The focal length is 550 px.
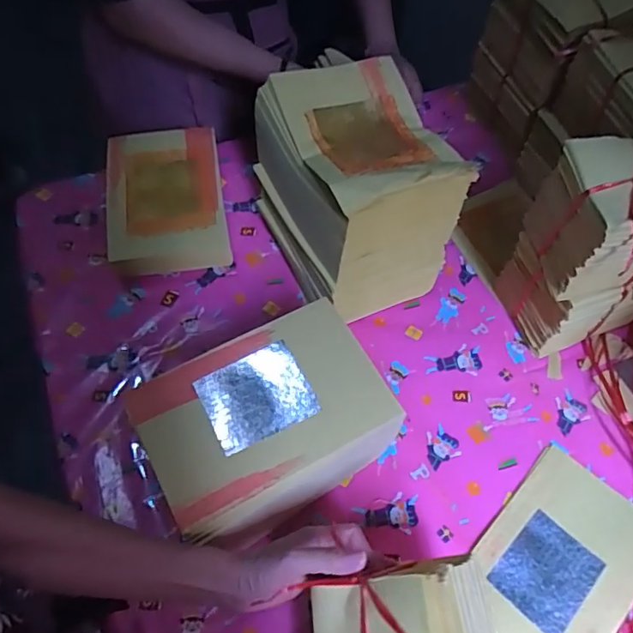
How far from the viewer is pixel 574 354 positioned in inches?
28.46

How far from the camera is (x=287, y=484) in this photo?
501 millimetres

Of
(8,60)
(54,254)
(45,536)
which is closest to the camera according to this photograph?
(45,536)

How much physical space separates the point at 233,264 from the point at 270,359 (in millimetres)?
267

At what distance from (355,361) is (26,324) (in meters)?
1.896

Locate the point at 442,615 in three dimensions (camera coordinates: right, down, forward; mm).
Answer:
(96, 227, 406)

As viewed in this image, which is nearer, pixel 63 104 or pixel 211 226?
pixel 211 226

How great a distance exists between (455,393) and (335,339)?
214 millimetres

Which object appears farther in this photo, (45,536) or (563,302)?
(563,302)

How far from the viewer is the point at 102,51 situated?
4.086 ft

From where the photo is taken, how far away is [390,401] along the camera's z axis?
55.0 cm

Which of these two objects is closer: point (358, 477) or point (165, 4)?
point (358, 477)

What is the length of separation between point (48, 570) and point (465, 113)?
2.866 ft

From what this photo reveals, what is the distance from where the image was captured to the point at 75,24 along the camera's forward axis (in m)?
1.322

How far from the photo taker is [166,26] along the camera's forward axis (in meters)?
0.765

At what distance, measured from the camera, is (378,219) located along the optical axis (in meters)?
0.574

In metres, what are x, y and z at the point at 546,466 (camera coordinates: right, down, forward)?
(0.280, 0.182, 0.648)

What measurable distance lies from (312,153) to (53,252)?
1.364 feet

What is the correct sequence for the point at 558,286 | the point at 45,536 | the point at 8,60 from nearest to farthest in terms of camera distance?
the point at 45,536, the point at 558,286, the point at 8,60

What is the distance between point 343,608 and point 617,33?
71.8 centimetres

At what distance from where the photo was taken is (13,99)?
162.3 centimetres

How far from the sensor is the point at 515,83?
817mm

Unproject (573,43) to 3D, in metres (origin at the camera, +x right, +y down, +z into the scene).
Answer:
(0.319, -0.339, 0.676)
